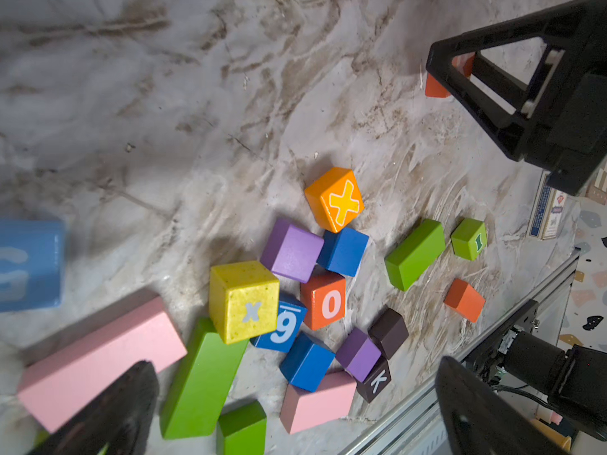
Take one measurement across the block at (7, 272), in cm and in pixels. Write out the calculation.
Real size ≈ 3.2 cm
Edge pixels: (4, 220), (10, 311)
Size in the image = √((10 - 4)² + (311 - 220)²) = 91 px
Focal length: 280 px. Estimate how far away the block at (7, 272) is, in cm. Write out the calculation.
Depth = focal length · real size / size in the image = 280 · 3.2 / 91 = 9.8 cm
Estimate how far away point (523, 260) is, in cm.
41.7
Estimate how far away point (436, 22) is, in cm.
21.4
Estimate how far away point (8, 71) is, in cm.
10.4
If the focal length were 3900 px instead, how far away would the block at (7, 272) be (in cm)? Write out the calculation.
Depth = focal length · real size / size in the image = 3900 · 3.2 / 91 = 137.1 cm
